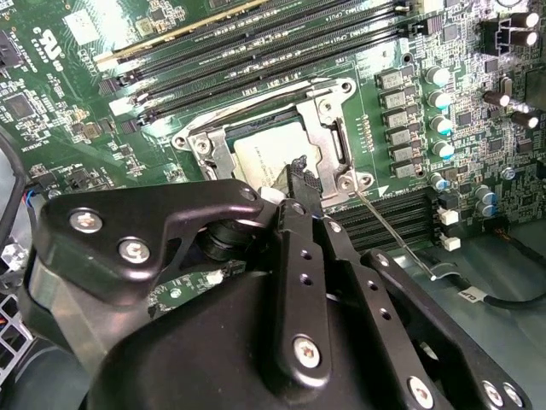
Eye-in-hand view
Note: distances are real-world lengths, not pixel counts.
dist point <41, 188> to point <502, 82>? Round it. 26cm
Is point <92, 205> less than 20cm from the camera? Yes
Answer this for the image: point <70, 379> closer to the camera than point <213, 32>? No
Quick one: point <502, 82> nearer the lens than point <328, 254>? No
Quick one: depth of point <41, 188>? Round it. 19cm
